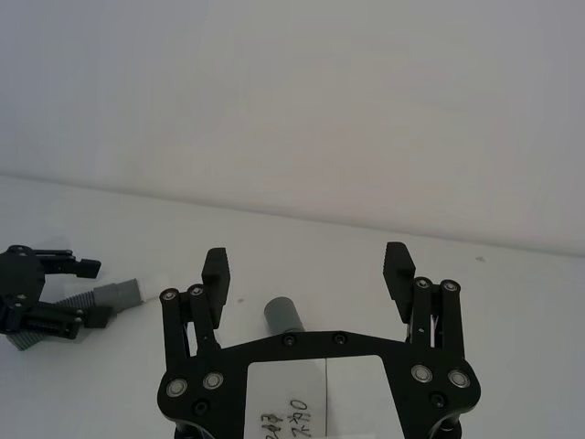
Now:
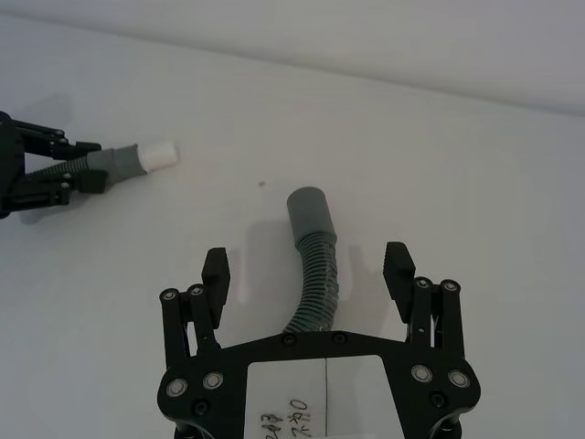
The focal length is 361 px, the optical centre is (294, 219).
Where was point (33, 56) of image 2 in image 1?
[38, 214]
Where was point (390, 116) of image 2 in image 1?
[337, 252]
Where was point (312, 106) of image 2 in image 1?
[276, 247]
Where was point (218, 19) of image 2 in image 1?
[200, 186]
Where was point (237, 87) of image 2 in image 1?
[215, 235]
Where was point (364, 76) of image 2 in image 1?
[313, 224]
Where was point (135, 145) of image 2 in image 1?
[135, 279]
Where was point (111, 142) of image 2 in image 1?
[110, 280]
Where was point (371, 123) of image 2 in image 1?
[323, 258]
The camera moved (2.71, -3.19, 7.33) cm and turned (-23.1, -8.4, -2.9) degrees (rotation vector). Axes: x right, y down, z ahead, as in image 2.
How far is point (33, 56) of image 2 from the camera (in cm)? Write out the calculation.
Same point in image 1: (38, 214)
Lens distortion: small
Without the rotation = (38, 214) rotated by (23.1, 8.4, 2.9) degrees = (96, 54)
Disparity in x = 96 - 33 = 63 px
Pixels from centre = 96 - 294 = -198 px
Depth = (focal length * move right - pixels from centre * move ahead) / disparity = (361 * 2.71 - (-198) * 7.33) / 63 = (978.31 - (-1451.34)) / 63 = 2429.65 / 63 = 38.6 cm
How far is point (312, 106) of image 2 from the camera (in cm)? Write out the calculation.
Same point in image 1: (276, 247)
Lens distortion: small
Without the rotation = (276, 247) rotated by (23.1, 8.4, 2.9) degrees = (333, 97)
Disparity in x = 333 - 312 = 21 px
Pixels from centre = 333 - 294 = 39 px
Depth = (focal length * move right - pixels from centre * move ahead) / disparity = (361 * 2.71 - 39 * 7.33) / 21 = (978.31 - 285.87) / 21 = 692.44 / 21 = 33.0 cm
